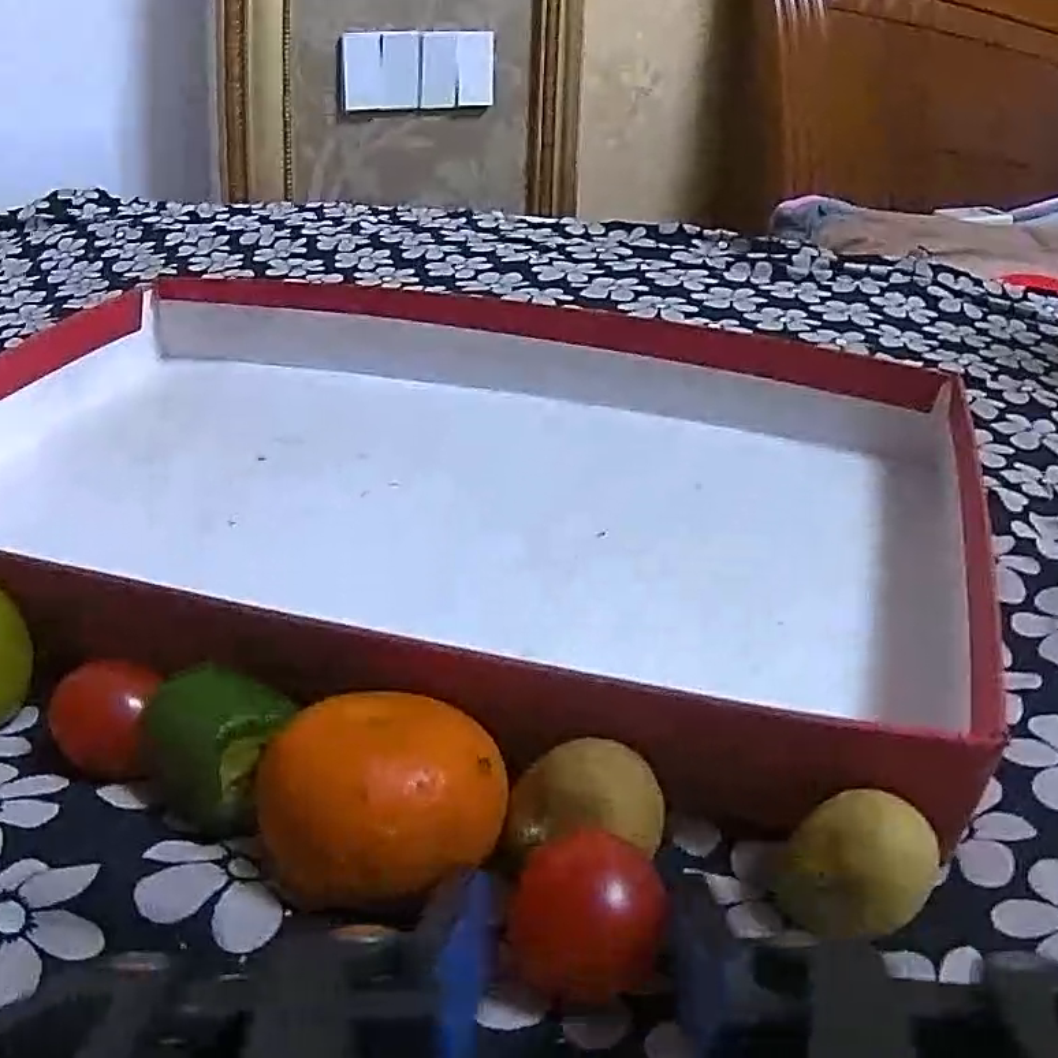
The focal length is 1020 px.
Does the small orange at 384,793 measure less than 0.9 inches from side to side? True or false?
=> false
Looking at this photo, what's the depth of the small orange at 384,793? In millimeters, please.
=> ~165 millimeters
